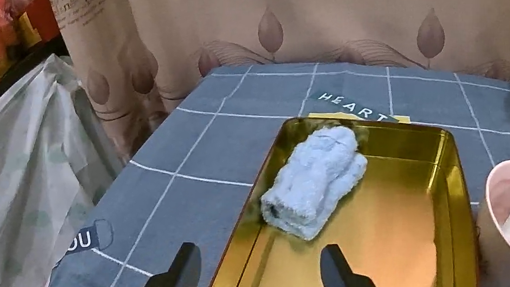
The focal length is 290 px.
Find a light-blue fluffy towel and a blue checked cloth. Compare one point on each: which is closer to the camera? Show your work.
Light-blue fluffy towel: at (325, 167), depth ~ 24.9 cm
Blue checked cloth: at (185, 185), depth ~ 31.8 cm
Depths: 24.9 < 31.8
Closer: light-blue fluffy towel
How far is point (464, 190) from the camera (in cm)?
18.2
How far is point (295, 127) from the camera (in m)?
0.29
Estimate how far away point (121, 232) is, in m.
0.28
